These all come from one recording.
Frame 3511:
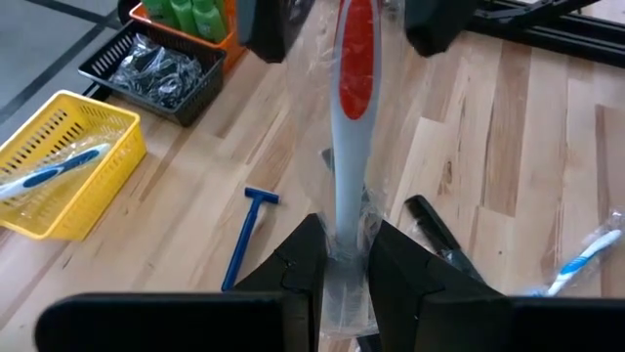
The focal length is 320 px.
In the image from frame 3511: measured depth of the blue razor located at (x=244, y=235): 33.2 centimeters.
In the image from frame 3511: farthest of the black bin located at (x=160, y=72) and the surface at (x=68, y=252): The black bin located at (x=160, y=72).
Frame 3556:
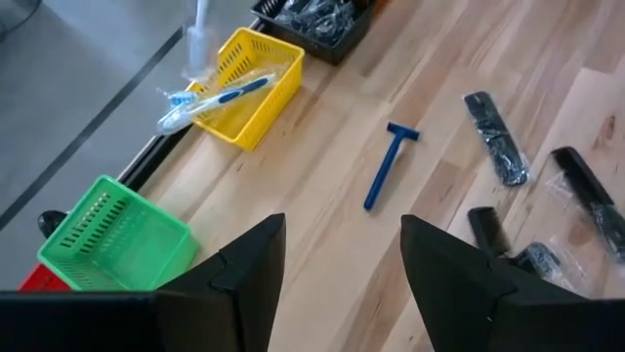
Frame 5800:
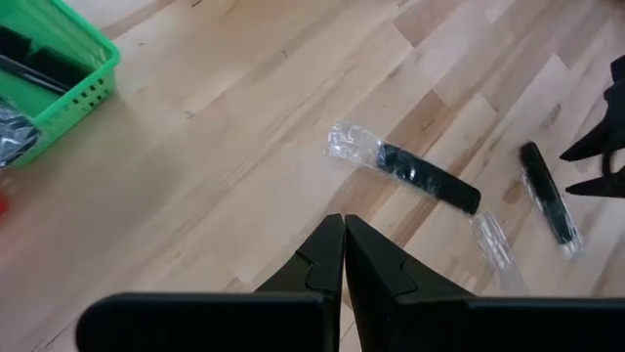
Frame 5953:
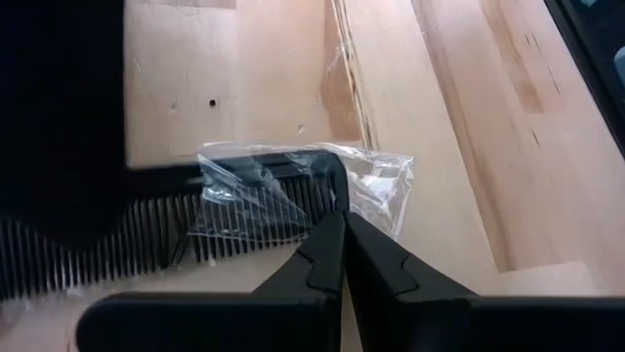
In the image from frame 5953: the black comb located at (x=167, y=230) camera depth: 11.1 centimeters.
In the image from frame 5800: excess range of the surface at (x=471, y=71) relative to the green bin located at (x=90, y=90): 15.6 centimeters.
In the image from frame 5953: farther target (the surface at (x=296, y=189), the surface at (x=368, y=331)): The surface at (x=296, y=189).
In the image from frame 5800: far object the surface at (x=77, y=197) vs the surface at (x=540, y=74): The surface at (x=540, y=74).
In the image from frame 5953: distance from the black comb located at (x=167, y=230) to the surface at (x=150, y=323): 8.3 centimeters.
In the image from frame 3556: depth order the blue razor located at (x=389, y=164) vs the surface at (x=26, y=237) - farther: The surface at (x=26, y=237).
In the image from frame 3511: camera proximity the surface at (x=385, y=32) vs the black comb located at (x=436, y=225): The surface at (x=385, y=32).
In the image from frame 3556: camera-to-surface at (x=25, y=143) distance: 170.2 centimeters.
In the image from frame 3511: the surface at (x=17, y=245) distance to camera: 33.4 centimeters.
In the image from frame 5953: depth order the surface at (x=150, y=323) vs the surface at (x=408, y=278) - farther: The surface at (x=408, y=278).
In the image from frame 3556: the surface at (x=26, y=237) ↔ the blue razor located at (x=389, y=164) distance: 182.7 centimeters.
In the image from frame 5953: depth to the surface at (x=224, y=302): 3.5 centimeters.
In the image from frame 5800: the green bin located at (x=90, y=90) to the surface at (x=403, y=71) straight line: 28.6 centimeters.
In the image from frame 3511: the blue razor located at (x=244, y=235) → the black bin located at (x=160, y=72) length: 24.0 centimeters.
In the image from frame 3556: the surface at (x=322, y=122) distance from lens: 42.0 centimeters.
